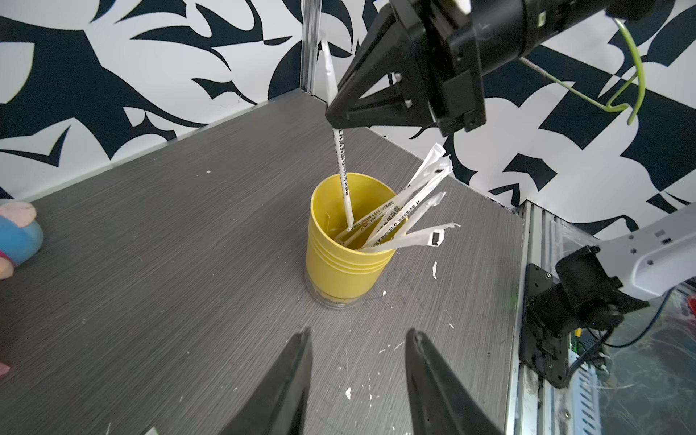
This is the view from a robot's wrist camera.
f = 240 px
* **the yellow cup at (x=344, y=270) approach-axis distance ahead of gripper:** 5.9 inches
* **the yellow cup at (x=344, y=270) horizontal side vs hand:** Left
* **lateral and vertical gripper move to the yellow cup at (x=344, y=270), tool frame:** 0.4 inches to the left and 3.6 inches down
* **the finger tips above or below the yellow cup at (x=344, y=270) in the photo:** Below
